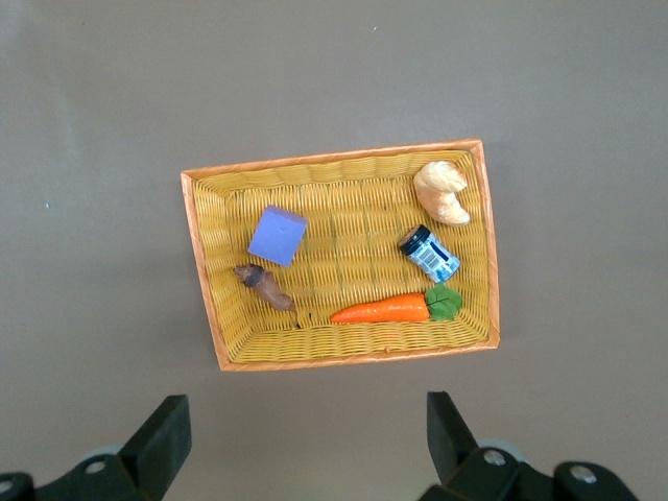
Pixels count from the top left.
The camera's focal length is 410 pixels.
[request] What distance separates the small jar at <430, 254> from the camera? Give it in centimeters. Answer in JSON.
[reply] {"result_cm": 54.7}
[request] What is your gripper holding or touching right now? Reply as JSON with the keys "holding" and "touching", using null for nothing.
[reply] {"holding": null, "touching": null}
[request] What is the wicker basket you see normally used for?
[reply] Holding or carrying things
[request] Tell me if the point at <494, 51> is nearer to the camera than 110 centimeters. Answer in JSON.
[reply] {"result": true}
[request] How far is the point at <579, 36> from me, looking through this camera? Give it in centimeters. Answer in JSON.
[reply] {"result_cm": 54.3}
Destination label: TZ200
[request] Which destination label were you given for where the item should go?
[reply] TZ200
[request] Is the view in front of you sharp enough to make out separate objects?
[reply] Yes, the image is clear and evenly lit, so the objects are easy to tell apart.
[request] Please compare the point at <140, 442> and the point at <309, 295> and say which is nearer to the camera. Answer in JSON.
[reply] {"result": "point at <140, 442>"}
